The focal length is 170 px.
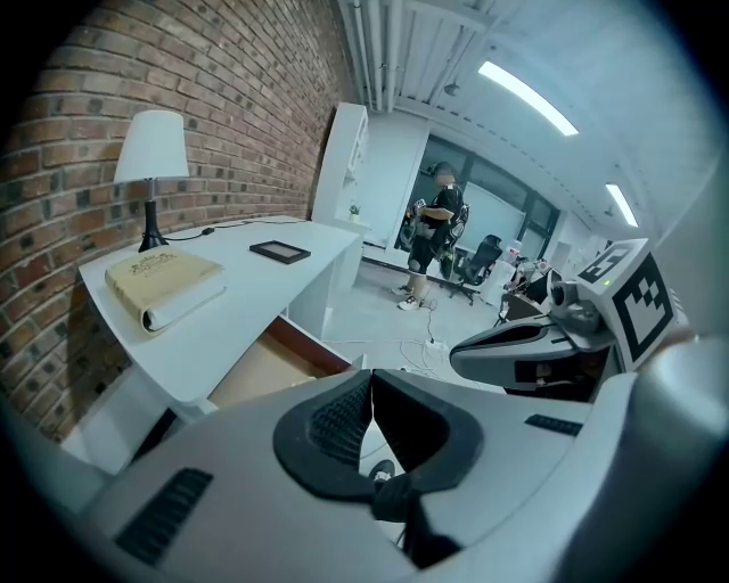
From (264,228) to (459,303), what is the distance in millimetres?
2870

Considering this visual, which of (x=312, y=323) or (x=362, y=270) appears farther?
(x=362, y=270)

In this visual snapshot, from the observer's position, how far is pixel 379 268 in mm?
3083

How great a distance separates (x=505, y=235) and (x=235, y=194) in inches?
179.01

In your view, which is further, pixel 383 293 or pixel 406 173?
pixel 406 173

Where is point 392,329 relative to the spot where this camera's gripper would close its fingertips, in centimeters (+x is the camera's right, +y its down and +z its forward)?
(23.2, 32.3, 146.4)

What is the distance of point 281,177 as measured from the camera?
101.8 centimetres

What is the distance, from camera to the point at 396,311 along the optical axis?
1.900m

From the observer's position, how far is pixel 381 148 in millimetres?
2329

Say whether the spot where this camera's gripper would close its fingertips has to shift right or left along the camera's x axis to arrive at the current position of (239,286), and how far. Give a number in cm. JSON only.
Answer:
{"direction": "left", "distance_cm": 26.0}

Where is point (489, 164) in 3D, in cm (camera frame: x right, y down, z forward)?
(246.1, -252.3, 256.4)

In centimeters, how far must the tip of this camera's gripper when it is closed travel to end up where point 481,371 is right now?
9.0

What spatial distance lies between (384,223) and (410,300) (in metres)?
1.528

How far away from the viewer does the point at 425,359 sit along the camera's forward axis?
4.350 feet

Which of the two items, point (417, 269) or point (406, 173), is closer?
point (417, 269)

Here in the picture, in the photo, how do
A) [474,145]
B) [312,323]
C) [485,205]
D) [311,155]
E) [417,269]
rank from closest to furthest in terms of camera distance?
[312,323]
[311,155]
[417,269]
[474,145]
[485,205]

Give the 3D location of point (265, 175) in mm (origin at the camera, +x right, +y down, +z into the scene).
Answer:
(-618, -698, 852)

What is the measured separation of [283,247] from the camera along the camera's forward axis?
1.689ft

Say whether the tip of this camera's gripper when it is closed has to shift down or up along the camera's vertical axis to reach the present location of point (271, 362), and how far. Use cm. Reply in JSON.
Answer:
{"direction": "down", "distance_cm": 15.7}

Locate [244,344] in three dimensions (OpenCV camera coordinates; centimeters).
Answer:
(-16.4, 7.4, 19.6)

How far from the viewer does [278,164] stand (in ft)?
3.018

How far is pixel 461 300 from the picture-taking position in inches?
112.40

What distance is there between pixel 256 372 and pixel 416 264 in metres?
1.921

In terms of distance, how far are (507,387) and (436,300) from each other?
102.55 inches

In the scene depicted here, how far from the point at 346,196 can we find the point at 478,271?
2355 mm

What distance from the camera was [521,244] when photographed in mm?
2703

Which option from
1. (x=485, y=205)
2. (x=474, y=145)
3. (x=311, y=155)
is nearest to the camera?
(x=311, y=155)
